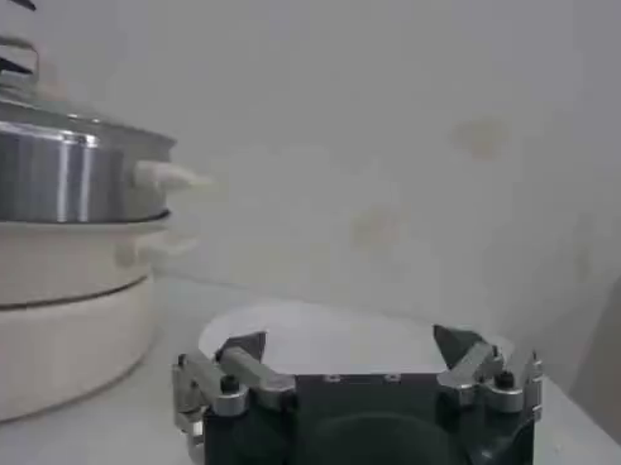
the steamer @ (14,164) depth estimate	11 inches.
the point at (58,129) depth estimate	11 inches.
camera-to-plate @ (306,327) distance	22 inches.
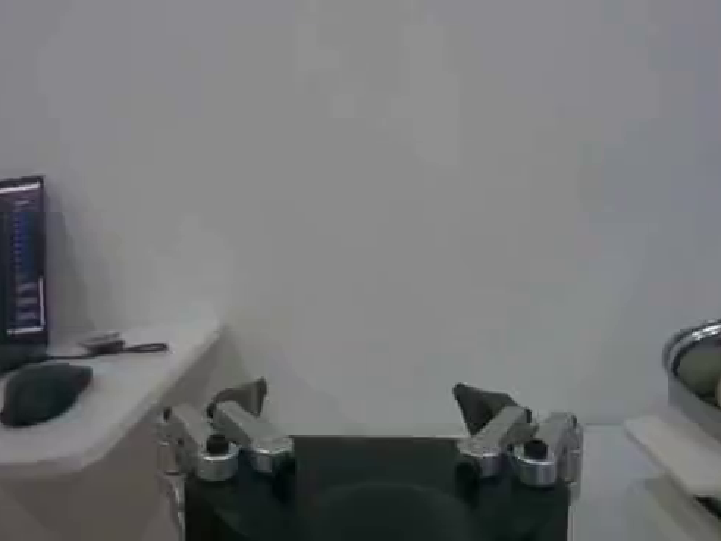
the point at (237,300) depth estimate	29 inches.
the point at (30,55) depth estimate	27 inches.
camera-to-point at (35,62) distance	27 inches.
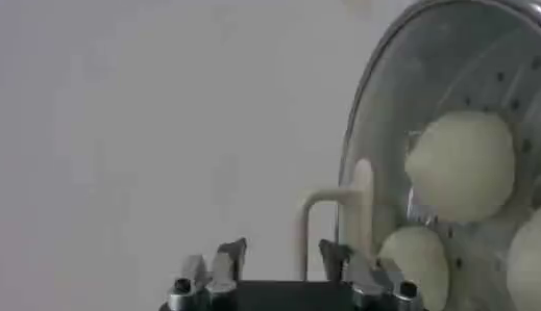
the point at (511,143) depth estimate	8 inches.
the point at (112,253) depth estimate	21 inches.
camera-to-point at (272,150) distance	22 inches.
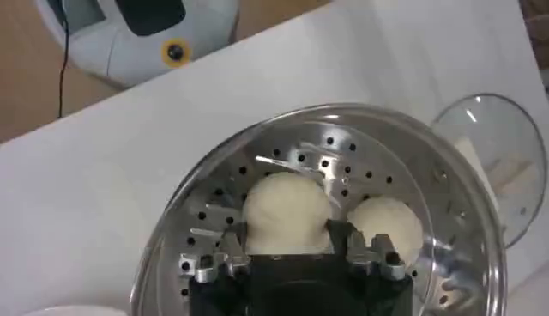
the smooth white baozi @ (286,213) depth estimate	8 inches.
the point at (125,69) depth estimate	34 inches.
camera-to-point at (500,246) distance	9 inches.
